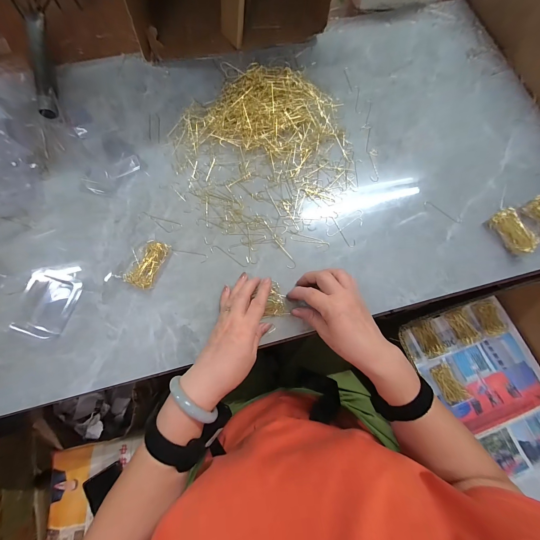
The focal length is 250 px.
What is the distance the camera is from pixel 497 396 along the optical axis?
0.527m

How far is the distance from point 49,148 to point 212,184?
11.45 inches

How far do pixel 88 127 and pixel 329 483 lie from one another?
2.024 feet

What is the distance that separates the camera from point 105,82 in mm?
476

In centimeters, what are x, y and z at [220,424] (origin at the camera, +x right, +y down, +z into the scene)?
(-6.6, 20.6, 33.7)

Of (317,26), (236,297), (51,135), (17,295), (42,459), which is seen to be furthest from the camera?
(42,459)

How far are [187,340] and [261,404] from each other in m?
0.188

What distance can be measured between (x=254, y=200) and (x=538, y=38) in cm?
60.7

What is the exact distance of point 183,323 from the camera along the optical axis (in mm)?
363

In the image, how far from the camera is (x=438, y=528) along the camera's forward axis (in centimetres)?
20.1

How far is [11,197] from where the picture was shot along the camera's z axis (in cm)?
40.5

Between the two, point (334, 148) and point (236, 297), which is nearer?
point (236, 297)

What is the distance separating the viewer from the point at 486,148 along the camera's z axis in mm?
467

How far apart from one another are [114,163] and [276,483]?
0.505m

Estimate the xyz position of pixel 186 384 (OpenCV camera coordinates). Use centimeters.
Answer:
(-9.3, 12.8, 28.3)

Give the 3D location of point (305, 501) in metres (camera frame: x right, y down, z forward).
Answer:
(0.031, 0.200, 0.218)

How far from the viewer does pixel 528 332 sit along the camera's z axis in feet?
1.827

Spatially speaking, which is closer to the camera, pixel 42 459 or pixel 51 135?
pixel 51 135

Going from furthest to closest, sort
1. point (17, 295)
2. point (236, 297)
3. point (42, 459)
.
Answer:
point (42, 459) → point (17, 295) → point (236, 297)

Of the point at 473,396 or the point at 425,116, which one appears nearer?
the point at 425,116

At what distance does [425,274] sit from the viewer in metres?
0.391

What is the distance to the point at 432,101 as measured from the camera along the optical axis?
0.488m
